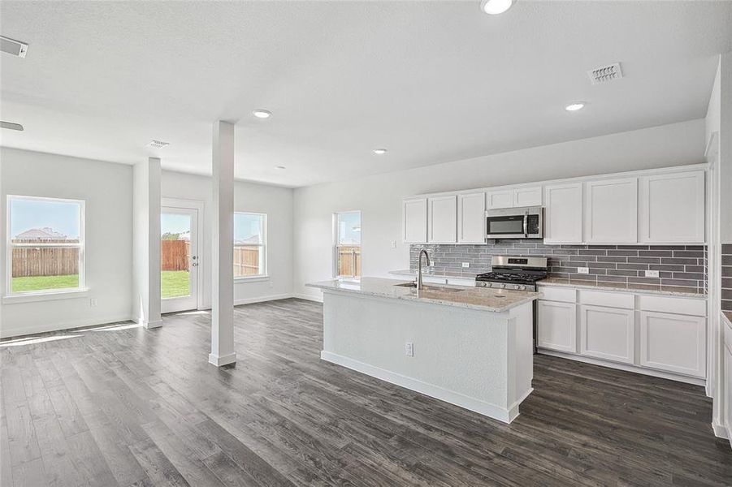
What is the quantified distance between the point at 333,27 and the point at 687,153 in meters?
3.99

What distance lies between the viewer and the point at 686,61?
8.21ft

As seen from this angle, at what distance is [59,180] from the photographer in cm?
534

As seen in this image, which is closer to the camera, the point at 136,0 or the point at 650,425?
the point at 136,0

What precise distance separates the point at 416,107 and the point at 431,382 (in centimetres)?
252

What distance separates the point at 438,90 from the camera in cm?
302

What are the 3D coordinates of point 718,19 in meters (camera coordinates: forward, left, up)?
(2.04, -1.99, 1.27)

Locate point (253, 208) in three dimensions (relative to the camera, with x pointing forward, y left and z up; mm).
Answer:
(7707, 2412, 755)

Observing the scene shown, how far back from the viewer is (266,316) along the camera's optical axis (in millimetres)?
6430

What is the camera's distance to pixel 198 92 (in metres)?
3.10

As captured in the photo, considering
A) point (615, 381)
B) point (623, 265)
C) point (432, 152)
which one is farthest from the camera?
point (432, 152)

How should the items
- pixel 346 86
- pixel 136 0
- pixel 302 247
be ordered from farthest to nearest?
pixel 302 247
pixel 346 86
pixel 136 0

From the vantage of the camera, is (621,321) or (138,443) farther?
(621,321)

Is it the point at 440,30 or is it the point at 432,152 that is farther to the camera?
the point at 432,152

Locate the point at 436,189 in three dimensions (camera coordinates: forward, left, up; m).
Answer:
(5.91, -1.16, 0.89)

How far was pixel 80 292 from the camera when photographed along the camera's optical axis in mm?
5535

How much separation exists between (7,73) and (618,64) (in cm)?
449

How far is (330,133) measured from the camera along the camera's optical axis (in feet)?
13.9

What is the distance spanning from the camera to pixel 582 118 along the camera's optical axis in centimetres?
369

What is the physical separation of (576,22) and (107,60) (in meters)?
3.05

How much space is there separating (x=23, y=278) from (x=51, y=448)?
4.01 meters

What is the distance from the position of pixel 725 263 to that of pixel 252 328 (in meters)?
5.33

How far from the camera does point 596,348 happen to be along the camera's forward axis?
12.7ft
